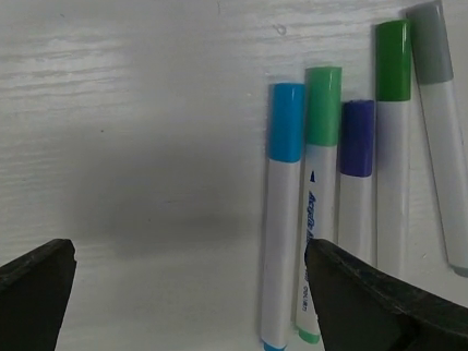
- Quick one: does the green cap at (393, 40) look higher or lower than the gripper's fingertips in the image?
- higher
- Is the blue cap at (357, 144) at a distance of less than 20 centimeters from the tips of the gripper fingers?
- yep
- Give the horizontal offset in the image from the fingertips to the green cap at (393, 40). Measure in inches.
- right by 3.1 inches
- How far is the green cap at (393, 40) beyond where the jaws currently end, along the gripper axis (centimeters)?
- around 6.9 centimeters
